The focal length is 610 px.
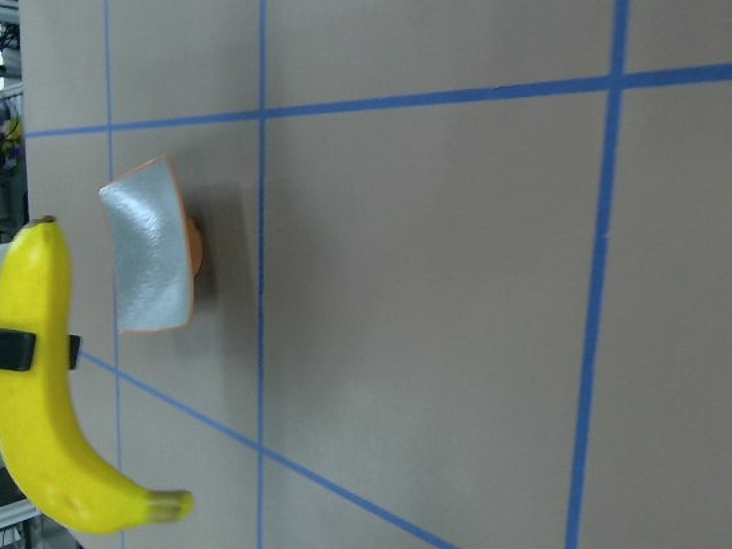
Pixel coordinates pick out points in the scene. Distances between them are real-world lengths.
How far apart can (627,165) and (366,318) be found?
0.935ft

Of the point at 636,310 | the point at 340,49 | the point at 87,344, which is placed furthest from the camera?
the point at 87,344

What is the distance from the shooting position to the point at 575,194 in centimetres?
44.6

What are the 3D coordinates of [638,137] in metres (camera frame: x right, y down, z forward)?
(0.182, -0.092, 0.412)

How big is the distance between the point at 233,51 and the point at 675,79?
19.69 inches

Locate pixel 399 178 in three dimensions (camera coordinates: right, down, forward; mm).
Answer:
(31, -88, 560)

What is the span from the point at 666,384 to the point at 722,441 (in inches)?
1.83

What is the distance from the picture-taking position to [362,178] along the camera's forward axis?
0.59 metres

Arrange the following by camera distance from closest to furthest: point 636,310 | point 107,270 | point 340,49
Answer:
point 636,310
point 340,49
point 107,270

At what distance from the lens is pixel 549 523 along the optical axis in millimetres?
487

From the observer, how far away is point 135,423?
3.287 ft

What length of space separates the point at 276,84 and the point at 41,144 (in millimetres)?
737

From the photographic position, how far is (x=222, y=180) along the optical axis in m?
0.76

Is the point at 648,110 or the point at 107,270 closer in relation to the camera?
the point at 648,110

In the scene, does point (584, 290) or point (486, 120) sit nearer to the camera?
point (584, 290)

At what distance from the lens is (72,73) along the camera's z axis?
1049mm

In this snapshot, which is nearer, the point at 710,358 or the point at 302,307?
the point at 710,358

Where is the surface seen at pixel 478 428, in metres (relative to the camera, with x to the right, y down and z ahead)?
(0.096, 0.132, 0.527)

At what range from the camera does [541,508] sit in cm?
49.2

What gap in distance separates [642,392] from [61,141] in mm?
1061

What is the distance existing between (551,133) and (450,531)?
35.8 cm

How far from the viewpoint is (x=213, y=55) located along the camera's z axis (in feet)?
2.45

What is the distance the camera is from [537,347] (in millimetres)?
480
